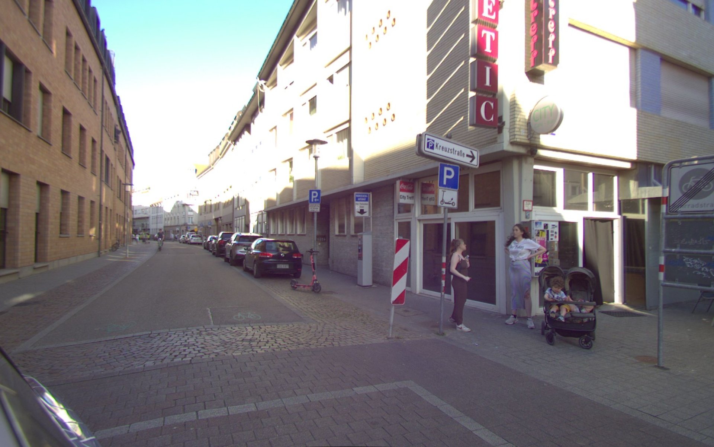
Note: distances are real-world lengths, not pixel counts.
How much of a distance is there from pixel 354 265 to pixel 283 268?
2634 millimetres

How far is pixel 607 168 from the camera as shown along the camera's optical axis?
27.8 feet

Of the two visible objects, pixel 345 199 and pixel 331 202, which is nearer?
pixel 345 199

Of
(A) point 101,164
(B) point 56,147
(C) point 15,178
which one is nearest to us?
(C) point 15,178

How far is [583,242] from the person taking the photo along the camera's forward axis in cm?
791

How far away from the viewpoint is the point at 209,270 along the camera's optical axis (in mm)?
15377

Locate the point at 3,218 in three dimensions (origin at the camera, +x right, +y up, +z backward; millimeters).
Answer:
(-11730, 125, -12515)

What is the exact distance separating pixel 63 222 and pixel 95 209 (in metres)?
6.08

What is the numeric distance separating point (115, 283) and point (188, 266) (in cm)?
551

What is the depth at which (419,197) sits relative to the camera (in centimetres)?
1005

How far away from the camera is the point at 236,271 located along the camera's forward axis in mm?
15465

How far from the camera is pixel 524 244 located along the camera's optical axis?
6467mm

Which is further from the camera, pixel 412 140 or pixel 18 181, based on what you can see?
pixel 18 181

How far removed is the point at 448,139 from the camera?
20.3 feet

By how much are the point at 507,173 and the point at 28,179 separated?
52.5 feet

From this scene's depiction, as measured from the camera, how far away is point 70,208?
18328mm

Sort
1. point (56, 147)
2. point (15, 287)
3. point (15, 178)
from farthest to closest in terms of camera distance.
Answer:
point (56, 147) > point (15, 178) > point (15, 287)

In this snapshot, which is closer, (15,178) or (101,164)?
(15,178)

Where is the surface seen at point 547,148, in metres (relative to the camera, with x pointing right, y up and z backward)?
(3.76, 1.38, -7.12)

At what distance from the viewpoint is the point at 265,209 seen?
25535mm

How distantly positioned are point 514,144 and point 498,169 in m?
1.25

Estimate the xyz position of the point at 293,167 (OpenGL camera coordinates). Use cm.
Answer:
(-355, 329, -2273)

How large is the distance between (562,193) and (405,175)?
12.1 feet
